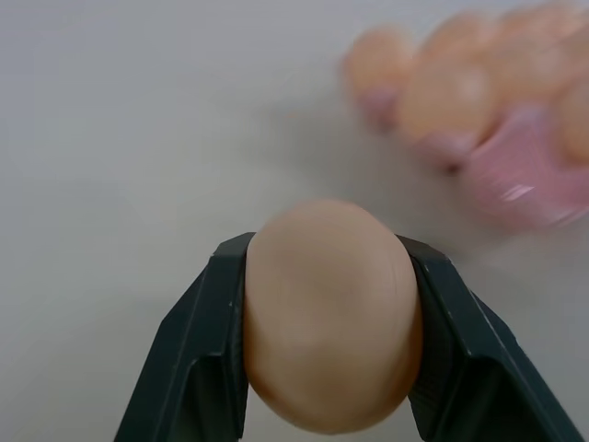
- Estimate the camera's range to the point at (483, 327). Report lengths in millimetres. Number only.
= 61
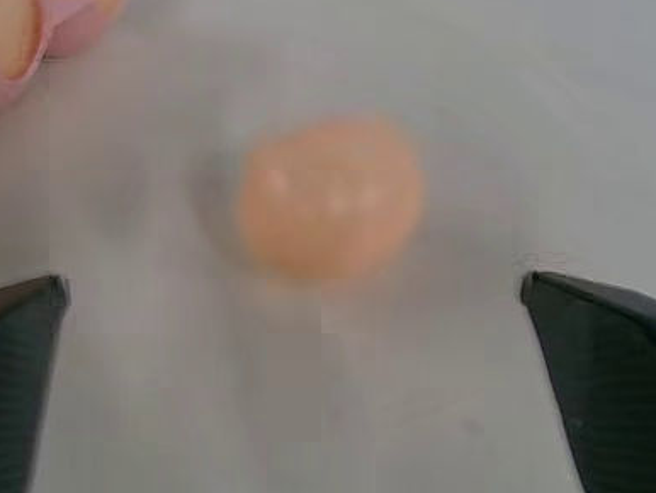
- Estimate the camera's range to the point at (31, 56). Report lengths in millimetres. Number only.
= 189
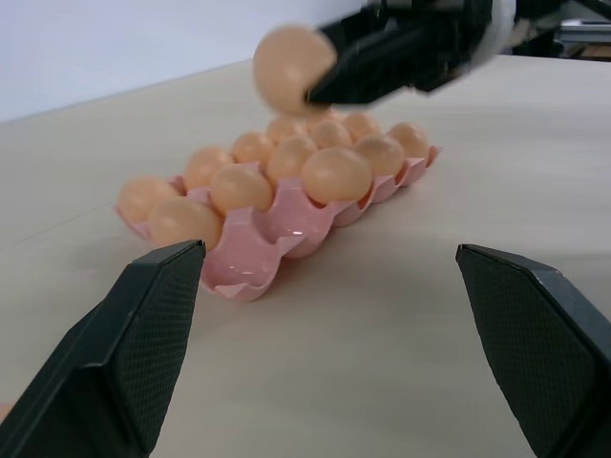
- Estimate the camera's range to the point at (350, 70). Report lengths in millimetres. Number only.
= 163
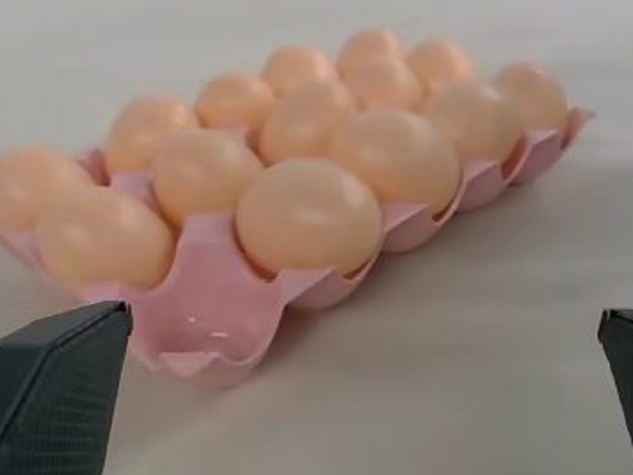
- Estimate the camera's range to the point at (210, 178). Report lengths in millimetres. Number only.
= 225
